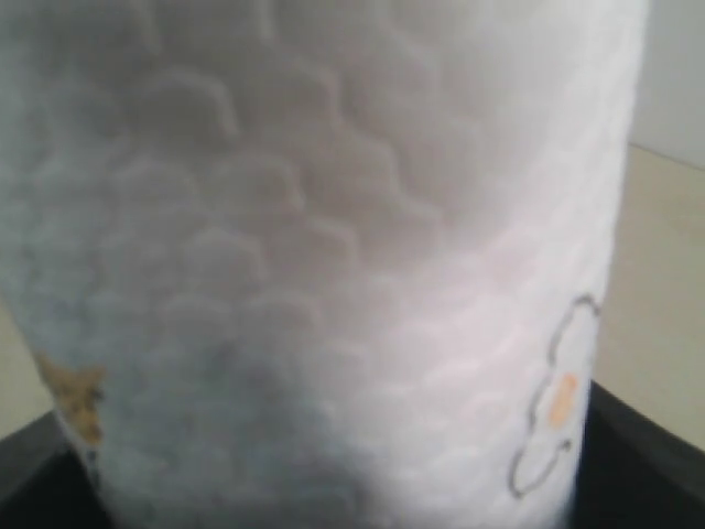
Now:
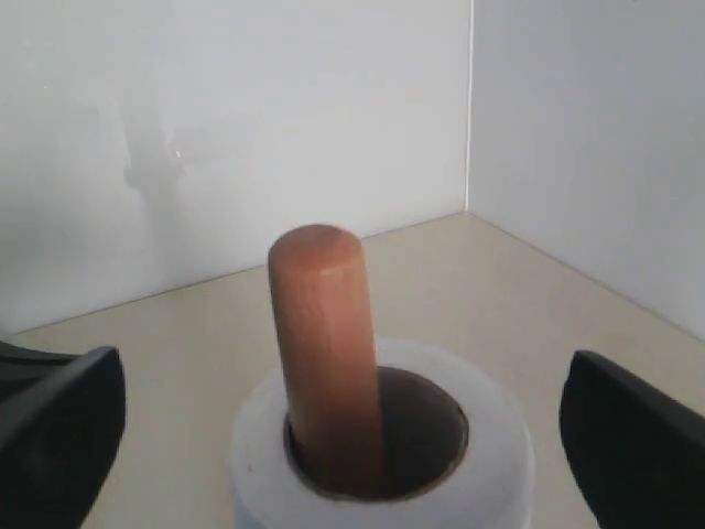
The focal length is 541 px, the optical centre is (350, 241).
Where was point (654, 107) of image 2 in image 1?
out of view
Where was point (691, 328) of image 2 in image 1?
out of view
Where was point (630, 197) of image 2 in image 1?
[683, 34]
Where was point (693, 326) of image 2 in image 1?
out of view
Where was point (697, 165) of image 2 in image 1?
out of view
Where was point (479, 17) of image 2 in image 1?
out of view
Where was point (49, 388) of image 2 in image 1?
on the gripper
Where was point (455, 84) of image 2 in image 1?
out of view
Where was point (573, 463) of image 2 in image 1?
on the gripper
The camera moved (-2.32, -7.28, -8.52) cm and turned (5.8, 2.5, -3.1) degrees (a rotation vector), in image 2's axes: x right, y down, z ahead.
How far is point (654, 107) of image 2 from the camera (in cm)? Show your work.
Same point in image 1: out of view, so can't triangulate
Depth by eye ≈ 56.4 cm
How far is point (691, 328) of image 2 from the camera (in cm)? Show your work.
Same point in image 1: out of view, so can't triangulate
Depth by eye ≈ 59.6 cm
